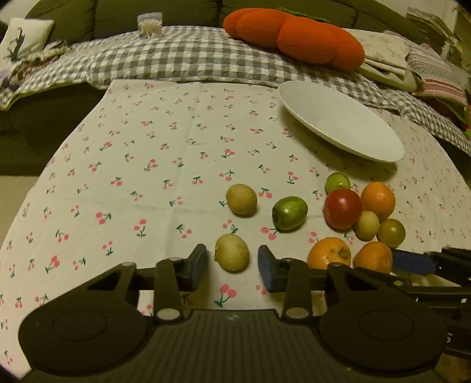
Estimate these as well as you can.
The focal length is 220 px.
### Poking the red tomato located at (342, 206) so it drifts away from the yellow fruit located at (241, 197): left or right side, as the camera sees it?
left

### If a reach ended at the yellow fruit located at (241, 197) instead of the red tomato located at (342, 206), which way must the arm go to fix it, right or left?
right

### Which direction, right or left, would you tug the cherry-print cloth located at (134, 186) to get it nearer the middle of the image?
right

